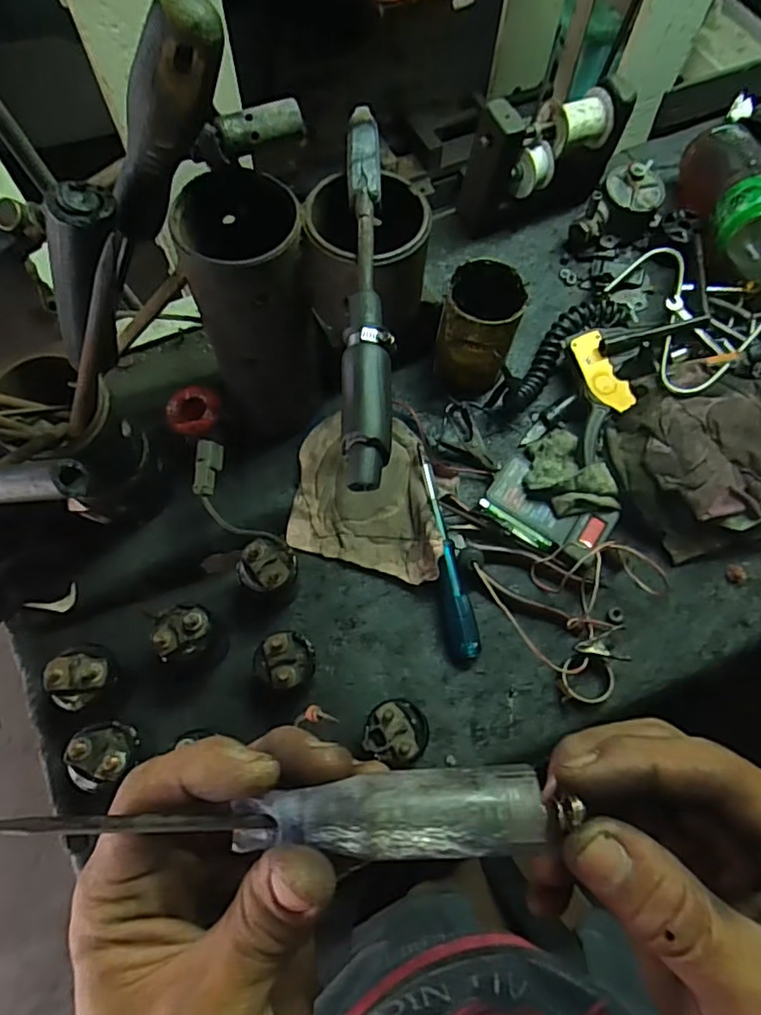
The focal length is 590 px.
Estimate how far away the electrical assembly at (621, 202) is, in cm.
67.2
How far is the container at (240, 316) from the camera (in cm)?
49.8
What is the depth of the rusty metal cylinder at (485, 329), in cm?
57.7
